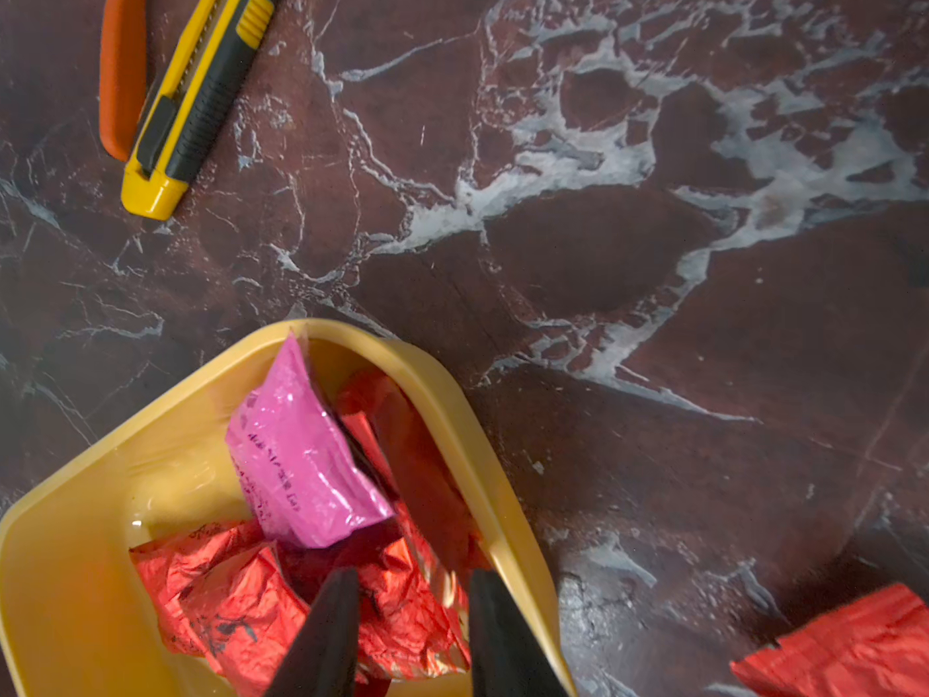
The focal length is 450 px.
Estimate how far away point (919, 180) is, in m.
0.13
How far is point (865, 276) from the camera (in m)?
0.14
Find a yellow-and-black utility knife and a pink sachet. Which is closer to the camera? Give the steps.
Yellow-and-black utility knife: at (190, 100), depth ≈ 20.5 cm
Pink sachet: at (313, 497), depth ≈ 12.9 cm
Comparison: 12.9 < 20.5
Closer to the camera: pink sachet
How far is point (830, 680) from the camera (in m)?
0.13
